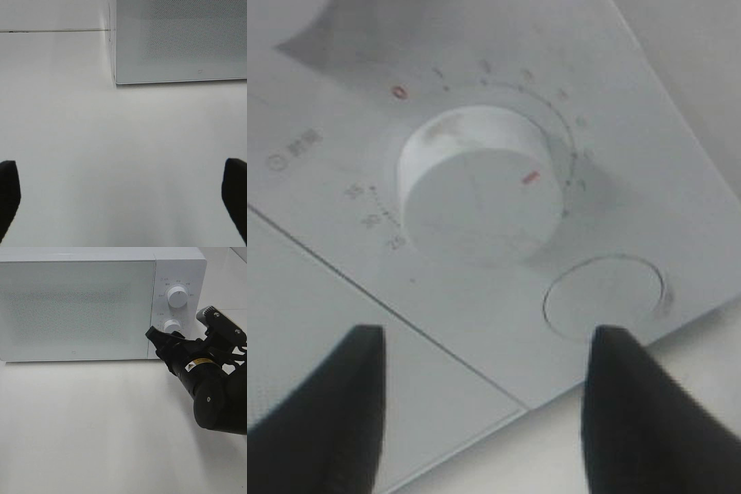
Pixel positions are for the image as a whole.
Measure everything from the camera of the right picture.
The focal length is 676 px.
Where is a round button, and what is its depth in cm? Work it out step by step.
Location: (600, 296)
Endpoints: (542, 308), (662, 283)
Size in the image = sqrt((662 - 542)**2 + (308 - 283)**2) = 123 px
Real size ~ 3.5 cm
Depth = focal length * real size / size in the image = 676 * 3.5 / 123 = 19.2 cm
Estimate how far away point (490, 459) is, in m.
0.248
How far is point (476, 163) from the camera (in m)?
0.141
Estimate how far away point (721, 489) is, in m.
0.071
